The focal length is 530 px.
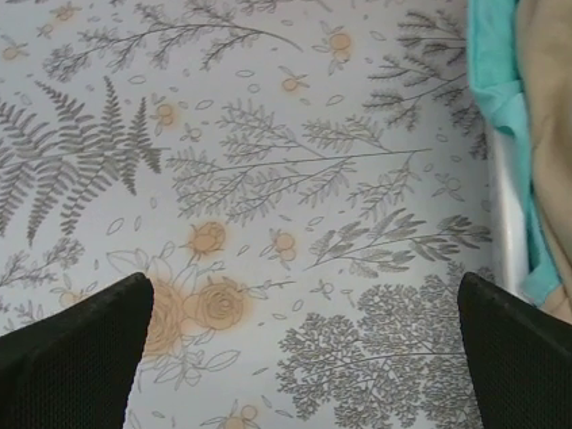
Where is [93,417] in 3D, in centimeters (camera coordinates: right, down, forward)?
(-4.0, 4.2, 11.1)

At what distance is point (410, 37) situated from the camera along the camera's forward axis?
33.1 centimetres

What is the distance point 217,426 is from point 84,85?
0.715 feet

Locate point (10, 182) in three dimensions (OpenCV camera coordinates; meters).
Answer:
(-0.165, -0.019, 0.323)

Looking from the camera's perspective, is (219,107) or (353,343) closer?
(353,343)

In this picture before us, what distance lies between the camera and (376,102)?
0.324m

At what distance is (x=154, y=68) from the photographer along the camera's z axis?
333 millimetres

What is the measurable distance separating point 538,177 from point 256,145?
0.541ft

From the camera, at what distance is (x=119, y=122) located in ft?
1.073

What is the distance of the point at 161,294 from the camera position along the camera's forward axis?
308mm

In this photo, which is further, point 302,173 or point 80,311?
point 302,173

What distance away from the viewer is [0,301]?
1.017ft

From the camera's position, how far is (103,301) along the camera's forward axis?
12.1 centimetres

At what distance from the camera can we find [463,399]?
0.291 m

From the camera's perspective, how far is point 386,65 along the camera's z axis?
328 mm

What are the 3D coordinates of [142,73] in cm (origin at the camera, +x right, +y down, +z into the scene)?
(-8.9, -8.7, 33.2)

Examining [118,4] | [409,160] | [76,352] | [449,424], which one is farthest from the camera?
[118,4]

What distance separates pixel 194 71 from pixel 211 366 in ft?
0.582

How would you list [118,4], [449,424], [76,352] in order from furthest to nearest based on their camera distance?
[118,4] > [449,424] > [76,352]

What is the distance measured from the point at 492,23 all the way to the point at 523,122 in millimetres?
49

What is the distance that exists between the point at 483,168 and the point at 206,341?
192 mm

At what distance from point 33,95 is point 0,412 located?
0.972 ft

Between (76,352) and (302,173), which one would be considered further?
(302,173)
